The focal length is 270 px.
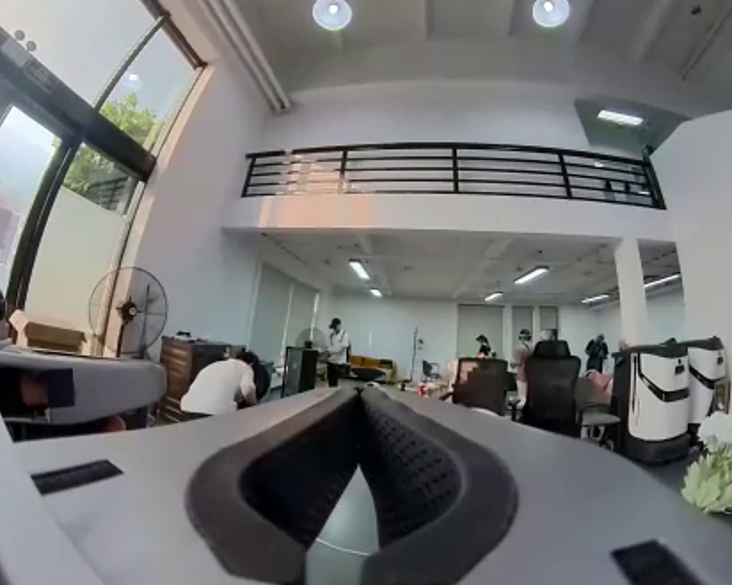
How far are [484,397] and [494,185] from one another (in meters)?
2.46

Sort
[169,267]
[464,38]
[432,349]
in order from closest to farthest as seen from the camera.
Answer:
1. [169,267]
2. [464,38]
3. [432,349]

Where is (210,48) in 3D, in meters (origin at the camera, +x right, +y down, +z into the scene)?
(-2.188, -3.335, 2.545)

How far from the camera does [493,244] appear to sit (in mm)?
3480

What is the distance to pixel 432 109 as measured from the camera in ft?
11.00

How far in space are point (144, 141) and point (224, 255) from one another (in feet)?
6.11

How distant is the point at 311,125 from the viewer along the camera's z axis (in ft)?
12.14

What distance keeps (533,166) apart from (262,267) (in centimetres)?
453.0

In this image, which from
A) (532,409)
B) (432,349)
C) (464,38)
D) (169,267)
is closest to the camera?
(532,409)

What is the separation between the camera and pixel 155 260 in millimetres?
2493

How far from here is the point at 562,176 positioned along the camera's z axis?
2889mm

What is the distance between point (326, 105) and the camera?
3714 mm

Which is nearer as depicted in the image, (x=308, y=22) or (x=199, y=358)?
(x=199, y=358)

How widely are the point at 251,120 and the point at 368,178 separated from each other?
7.603 ft

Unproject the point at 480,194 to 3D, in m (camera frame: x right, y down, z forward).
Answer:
(1.339, -1.109, 2.868)

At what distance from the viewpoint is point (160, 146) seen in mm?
2486

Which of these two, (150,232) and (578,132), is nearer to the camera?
(150,232)

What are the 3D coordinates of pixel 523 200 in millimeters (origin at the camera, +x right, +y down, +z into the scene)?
(1833, -1031, 2764)

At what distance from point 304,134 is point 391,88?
5.048 feet

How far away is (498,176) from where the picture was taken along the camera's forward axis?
305.5 centimetres

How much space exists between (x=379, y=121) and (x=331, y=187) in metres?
1.26

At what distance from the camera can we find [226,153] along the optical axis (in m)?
3.29
